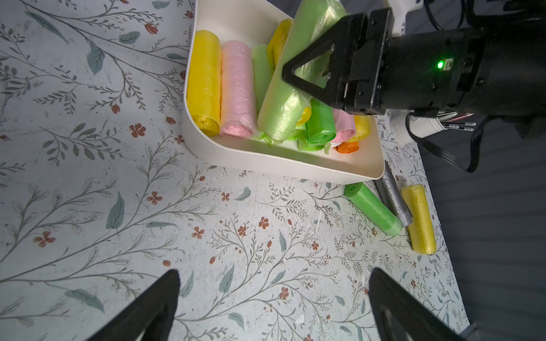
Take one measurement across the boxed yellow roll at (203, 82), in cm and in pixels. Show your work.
True size ≈ 4.3 cm
Edges: (187, 82), (221, 83)
Size in the image = √((221 − 187)² + (83 − 82)²) = 34 px
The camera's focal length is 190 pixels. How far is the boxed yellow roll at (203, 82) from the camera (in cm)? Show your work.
Distance = focal length × true size / size in the image = 190 × 4.3 / 34 = 24.0 cm
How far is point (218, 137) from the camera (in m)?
0.27
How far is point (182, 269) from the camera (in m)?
0.21
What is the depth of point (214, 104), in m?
0.24
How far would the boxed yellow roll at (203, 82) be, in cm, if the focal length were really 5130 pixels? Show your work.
Distance = focal length × true size / size in the image = 5130 × 4.3 / 34 = 648.8 cm
